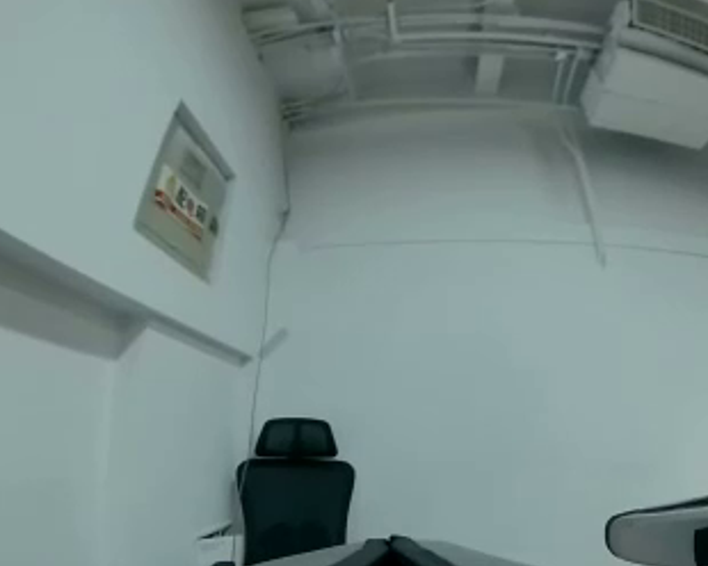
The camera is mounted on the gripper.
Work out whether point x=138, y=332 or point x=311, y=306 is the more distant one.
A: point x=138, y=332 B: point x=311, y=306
B
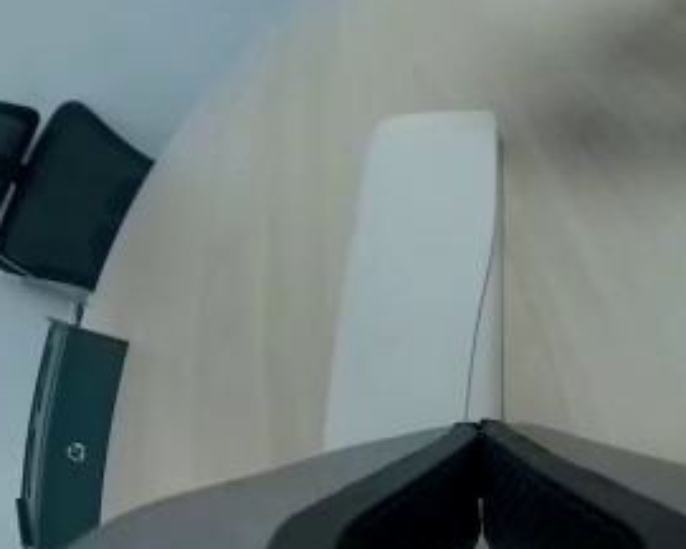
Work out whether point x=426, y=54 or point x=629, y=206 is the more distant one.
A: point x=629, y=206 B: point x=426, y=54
B
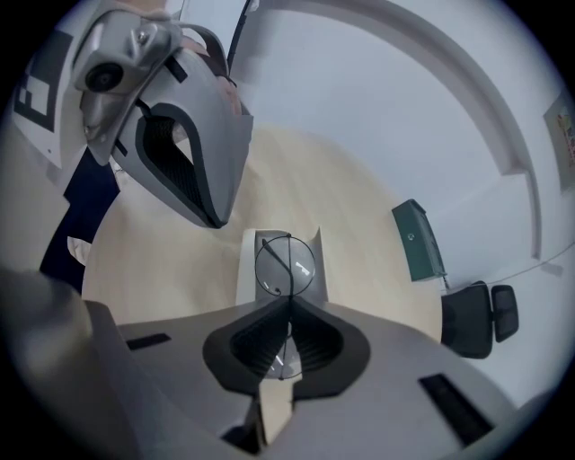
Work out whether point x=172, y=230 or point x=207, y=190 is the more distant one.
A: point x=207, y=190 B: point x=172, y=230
B
